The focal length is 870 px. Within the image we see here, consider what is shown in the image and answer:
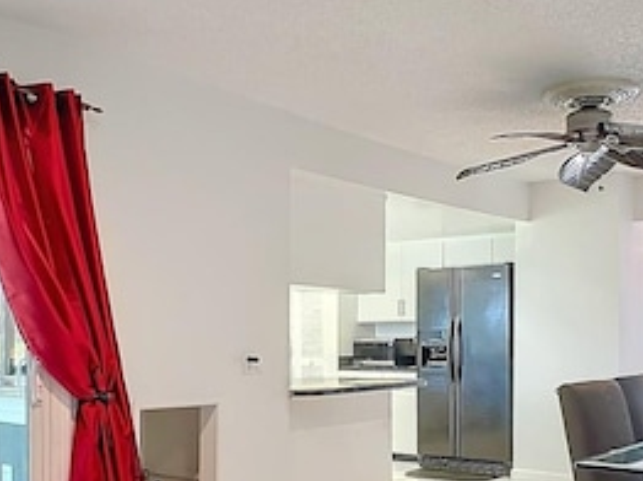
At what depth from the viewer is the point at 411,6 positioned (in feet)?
11.7

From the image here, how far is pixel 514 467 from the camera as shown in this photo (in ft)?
24.8

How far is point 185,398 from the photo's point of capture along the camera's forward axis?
4.36m

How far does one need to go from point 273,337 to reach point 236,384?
39 centimetres

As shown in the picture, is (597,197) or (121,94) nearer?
(121,94)

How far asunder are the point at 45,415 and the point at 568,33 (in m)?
2.80

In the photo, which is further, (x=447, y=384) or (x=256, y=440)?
(x=447, y=384)

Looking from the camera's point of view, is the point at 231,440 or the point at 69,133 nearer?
the point at 69,133

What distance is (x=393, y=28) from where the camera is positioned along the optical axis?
3.83 m

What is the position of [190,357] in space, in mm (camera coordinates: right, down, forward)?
(-665, 598, 4394)

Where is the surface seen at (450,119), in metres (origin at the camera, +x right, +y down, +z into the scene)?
(0.78, -0.72, 5.38)

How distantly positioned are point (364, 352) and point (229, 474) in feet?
15.1

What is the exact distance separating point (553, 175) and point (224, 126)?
3.53 metres

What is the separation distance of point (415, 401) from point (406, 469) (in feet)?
2.16

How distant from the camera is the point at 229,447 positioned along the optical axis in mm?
4604

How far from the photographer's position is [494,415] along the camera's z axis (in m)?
7.66

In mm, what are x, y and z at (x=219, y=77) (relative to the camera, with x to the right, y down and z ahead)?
(-513, -811, 4516)

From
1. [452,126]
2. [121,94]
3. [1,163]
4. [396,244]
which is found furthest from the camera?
[396,244]

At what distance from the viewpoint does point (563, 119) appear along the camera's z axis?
5.42 m

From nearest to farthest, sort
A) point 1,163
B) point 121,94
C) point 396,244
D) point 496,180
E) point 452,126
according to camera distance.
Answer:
point 1,163, point 121,94, point 452,126, point 496,180, point 396,244

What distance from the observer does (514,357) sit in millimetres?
7675

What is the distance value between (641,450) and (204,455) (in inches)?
87.0

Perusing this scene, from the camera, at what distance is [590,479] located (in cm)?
350
